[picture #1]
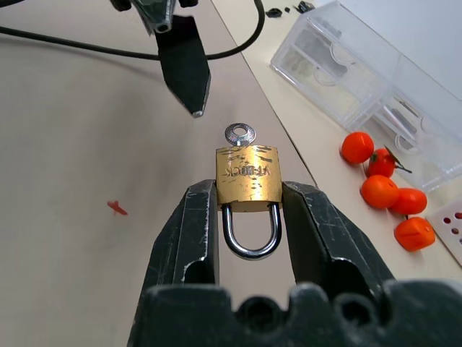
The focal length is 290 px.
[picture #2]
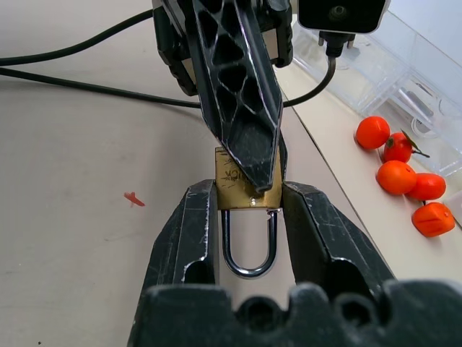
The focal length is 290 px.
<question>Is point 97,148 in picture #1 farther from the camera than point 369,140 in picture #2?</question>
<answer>no</answer>
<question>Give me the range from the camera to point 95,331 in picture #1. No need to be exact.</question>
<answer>0.16 m</answer>
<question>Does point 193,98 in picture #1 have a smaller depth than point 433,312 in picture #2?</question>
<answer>no</answer>
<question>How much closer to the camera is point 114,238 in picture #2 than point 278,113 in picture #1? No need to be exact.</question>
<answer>0.21 m</answer>
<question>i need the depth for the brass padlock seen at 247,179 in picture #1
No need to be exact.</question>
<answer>0.10 m</answer>
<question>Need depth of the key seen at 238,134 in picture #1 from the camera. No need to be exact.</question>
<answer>0.12 m</answer>
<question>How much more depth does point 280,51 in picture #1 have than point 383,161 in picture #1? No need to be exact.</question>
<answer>0.06 m</answer>
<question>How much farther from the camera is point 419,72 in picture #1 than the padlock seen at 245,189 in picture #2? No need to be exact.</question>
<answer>0.39 m</answer>
